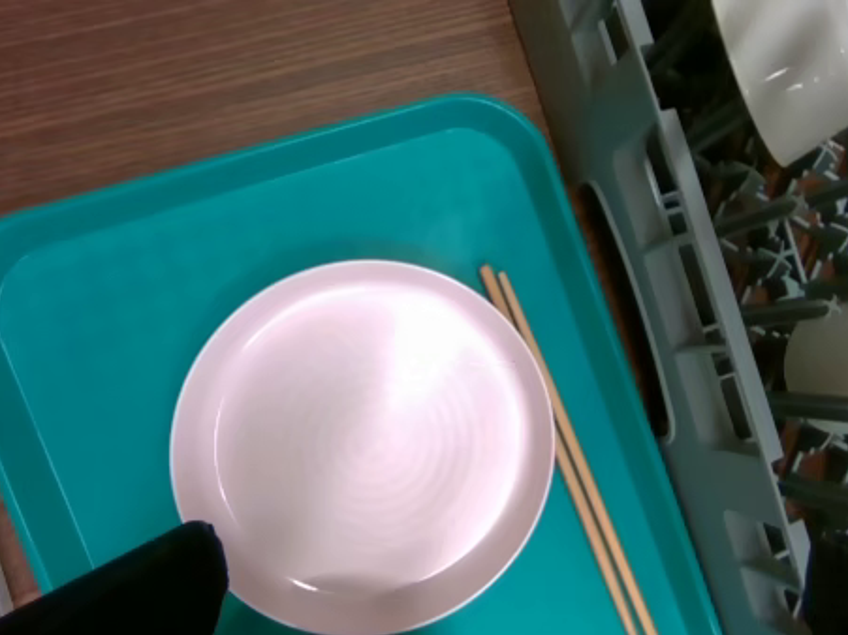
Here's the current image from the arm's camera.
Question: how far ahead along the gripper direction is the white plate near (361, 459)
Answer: Around 0.19 m

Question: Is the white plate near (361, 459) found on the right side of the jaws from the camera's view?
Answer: Nope

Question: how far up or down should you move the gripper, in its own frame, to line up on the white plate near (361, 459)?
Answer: Down: 0.12 m

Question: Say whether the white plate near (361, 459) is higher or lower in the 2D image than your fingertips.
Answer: Higher

